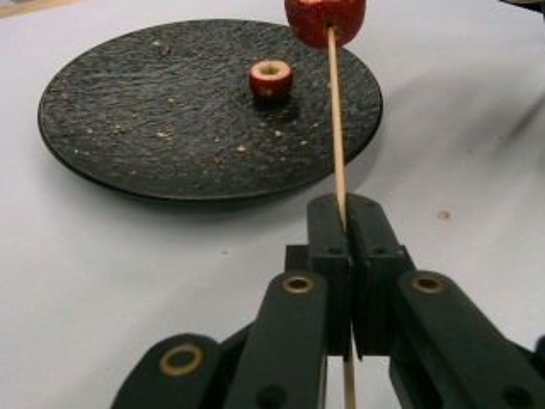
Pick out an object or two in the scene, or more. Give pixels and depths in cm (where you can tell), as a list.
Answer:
- thin wooden skewer (336, 125)
- plate (154, 128): 22.9 cm

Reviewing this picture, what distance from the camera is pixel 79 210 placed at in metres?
0.200

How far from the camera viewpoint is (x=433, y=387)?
0.063 m

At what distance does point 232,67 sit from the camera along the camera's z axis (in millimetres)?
283

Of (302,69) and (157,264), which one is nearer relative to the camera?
(157,264)

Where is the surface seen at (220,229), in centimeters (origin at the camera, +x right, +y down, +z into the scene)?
(-2.6, 1.3, 19.1)

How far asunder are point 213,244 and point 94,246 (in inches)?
2.22

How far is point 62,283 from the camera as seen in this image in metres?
0.170

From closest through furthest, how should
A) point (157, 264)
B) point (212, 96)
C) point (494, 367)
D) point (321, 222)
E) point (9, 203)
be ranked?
point (494, 367), point (321, 222), point (157, 264), point (9, 203), point (212, 96)

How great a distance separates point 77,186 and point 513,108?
0.305 meters

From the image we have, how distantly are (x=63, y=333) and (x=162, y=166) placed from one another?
8.9cm

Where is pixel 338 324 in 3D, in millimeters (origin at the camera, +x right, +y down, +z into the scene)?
(14, 26, 78)

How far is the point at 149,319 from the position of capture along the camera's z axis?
159 mm

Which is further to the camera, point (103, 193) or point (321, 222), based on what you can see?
point (103, 193)

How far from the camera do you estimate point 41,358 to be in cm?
14.9

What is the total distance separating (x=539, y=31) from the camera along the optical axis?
0.366 metres

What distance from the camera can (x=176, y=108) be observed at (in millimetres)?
246

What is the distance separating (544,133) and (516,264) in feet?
0.430
